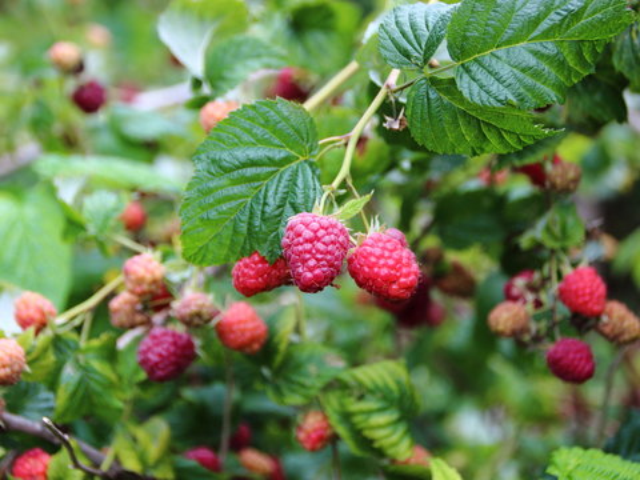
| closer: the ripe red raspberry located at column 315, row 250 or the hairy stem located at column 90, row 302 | the ripe red raspberry |
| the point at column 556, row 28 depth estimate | 0.271 m |
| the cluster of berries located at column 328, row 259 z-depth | 0.264 m |
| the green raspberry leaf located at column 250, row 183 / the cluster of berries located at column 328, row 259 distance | 0.038 m |
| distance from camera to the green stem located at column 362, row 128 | 0.284 m |
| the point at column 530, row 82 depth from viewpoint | 0.274 m |
